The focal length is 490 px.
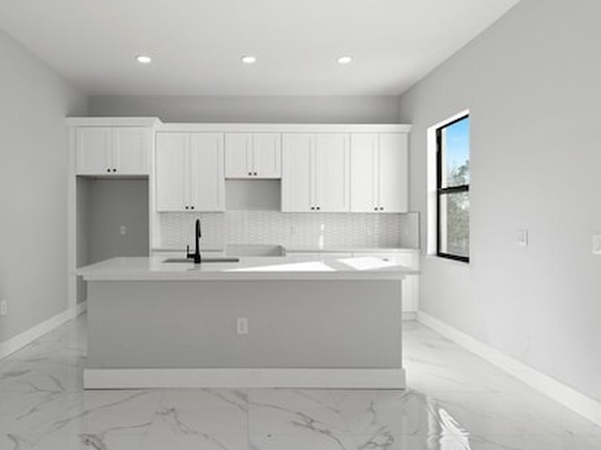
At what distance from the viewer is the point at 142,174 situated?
18.3 feet

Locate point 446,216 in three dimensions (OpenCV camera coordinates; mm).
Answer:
(1571, -89, 5426)

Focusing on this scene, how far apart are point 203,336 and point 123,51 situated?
9.28 feet

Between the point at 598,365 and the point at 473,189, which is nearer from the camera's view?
the point at 598,365

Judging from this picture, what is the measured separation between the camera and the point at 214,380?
3.39m

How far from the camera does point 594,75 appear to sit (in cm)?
294

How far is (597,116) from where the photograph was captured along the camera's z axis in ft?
9.60

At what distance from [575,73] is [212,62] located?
10.5 ft

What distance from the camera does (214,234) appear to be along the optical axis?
20.4 ft

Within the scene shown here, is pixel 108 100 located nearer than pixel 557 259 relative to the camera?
No

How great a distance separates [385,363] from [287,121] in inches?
147

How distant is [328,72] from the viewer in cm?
529

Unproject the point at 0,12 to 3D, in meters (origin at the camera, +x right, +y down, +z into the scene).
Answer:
(-2.30, -1.63, 3.55)

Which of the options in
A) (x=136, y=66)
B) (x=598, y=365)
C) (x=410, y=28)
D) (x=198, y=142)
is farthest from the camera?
(x=198, y=142)

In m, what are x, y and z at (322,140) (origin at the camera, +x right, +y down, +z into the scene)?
(0.26, -1.04, 6.04)

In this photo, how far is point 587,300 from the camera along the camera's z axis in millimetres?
3010

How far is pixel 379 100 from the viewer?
21.2 feet

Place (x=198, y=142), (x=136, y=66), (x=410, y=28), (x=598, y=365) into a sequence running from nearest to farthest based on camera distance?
(x=598, y=365), (x=410, y=28), (x=136, y=66), (x=198, y=142)

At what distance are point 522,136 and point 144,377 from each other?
10.5ft

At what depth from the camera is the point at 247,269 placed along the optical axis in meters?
3.23

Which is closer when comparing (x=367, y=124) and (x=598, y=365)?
(x=598, y=365)

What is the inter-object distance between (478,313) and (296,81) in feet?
10.4

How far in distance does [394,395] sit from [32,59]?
171 inches
